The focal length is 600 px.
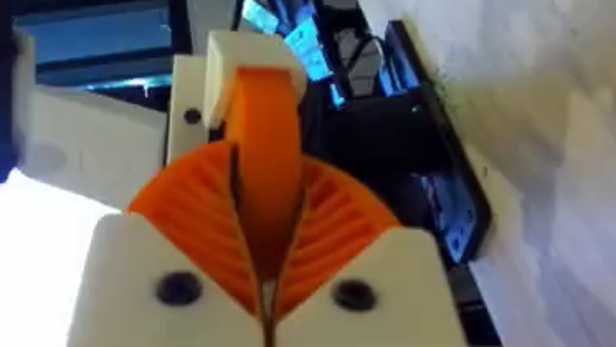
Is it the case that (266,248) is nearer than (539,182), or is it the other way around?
(266,248)

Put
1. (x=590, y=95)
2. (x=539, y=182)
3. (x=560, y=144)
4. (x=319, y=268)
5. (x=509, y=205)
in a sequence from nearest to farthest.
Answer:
1. (x=319, y=268)
2. (x=590, y=95)
3. (x=560, y=144)
4. (x=539, y=182)
5. (x=509, y=205)

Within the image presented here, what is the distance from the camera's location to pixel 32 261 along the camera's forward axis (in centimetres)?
298.5

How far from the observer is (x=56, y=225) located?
3076 mm

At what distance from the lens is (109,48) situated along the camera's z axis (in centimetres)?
400.6

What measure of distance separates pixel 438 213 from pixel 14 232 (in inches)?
120.17

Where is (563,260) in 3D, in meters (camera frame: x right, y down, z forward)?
(0.131, 0.044, 0.329)

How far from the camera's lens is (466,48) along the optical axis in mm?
397

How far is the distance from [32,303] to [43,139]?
290.3 centimetres

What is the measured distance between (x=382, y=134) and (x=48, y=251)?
293.8cm

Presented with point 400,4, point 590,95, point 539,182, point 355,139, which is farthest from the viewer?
point 400,4

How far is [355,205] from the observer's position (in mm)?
171

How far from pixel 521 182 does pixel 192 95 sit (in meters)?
0.195

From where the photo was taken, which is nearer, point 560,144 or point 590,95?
point 590,95

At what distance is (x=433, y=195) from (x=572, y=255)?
16.2cm

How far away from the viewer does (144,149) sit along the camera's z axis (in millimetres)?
312

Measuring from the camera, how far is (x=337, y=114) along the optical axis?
0.463 meters

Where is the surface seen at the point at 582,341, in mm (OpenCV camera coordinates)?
(137, 84, 326)

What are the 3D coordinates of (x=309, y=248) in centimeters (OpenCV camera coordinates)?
(0.0, 2.0, 16.2)

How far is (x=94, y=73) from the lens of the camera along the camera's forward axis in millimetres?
3933

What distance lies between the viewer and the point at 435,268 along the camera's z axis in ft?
0.497

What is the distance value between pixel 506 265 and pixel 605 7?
0.187m

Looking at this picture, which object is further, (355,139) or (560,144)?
(355,139)
